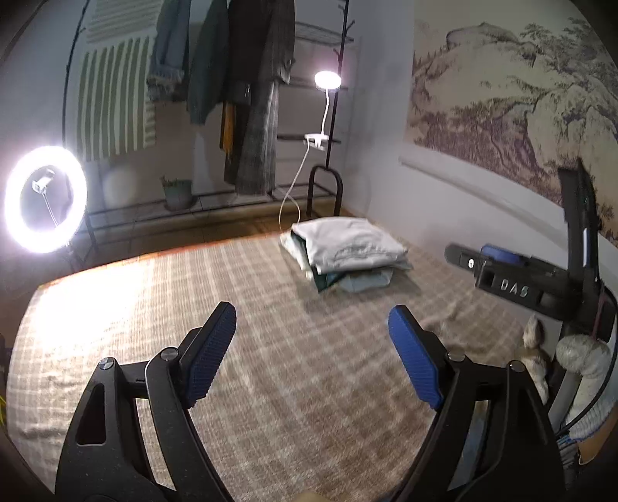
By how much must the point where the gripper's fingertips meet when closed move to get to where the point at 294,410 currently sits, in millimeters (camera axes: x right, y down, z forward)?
(-20, 182, 125)

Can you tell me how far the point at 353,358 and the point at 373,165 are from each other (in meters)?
1.387

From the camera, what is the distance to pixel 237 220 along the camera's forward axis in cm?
140.5

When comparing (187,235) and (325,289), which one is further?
(187,235)

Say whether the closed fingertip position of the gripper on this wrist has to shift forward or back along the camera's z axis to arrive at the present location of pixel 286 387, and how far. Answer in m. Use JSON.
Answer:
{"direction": "forward", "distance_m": 0.156}

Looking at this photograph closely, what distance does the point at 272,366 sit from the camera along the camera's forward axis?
1.035ft

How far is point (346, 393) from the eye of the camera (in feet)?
0.936

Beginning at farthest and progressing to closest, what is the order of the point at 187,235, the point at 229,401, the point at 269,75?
the point at 187,235 > the point at 269,75 > the point at 229,401

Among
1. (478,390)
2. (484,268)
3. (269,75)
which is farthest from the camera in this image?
(269,75)

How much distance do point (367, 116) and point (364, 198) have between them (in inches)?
23.18

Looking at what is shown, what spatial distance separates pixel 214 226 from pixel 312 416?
1241 millimetres

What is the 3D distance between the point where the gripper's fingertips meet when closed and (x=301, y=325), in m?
0.284

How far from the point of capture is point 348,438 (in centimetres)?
22.4

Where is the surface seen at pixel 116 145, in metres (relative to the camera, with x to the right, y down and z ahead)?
(-0.832, -0.422, 0.701)

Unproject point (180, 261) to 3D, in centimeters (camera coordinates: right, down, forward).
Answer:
(-31.1, 4.1, 51.0)

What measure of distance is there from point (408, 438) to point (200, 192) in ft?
5.157

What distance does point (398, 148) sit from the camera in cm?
126.3

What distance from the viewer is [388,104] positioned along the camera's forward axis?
1.231 meters

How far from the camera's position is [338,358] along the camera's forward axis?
0.339m

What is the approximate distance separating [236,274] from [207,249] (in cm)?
13.8

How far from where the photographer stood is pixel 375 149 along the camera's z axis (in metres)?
1.437

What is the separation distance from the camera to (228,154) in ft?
3.126

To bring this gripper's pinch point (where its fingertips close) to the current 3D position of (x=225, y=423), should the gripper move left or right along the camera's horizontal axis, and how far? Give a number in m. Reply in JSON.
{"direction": "left", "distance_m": 0.107}

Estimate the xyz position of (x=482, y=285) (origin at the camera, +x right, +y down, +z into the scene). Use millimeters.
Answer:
(120, 29, 134)

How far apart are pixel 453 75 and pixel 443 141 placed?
0.368 m

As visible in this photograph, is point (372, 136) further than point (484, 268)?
Yes

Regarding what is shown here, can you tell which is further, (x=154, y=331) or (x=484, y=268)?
(x=154, y=331)
